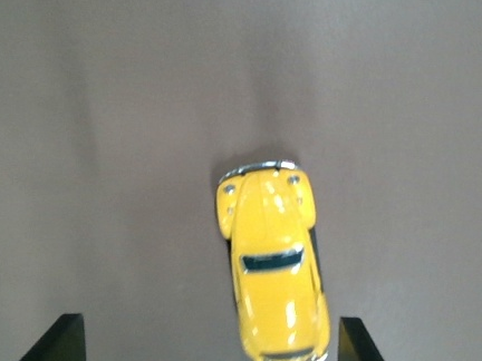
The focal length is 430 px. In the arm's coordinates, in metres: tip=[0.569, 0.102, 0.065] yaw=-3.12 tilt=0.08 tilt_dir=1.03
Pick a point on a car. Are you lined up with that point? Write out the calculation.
Car: at (271, 267)
Spot straight below the gripper: (227, 258)
Offset right in the image ~ 0.022 m
Offset up in the image ~ 0.011 m (measured parallel to the ground, though from here the point appears below the landing spot)
Image right, in the arm's axes = (cos(yaw), sin(yaw)) = (cos(-3.12), sin(-3.12)) = (-1.000, -0.022)
Image up, in the arm's axes = (-sin(yaw), cos(yaw)) = (0.022, -1.000)
Move = offset right * image right + offset up * image up = 0.022 * (-1.000, -0.022) + 0.011 * (0.022, -1.000) = (-0.022, -0.011) m
Target = tip + move = (0.569, 0.102) + (-0.022, -0.011) = (0.547, 0.091) m
Length of the move = sqrt((-0.022)**2 + (-0.011)**2) = 0.025 m
Lined up (within 0.02 m)? 0.025 >= 0.02, so no
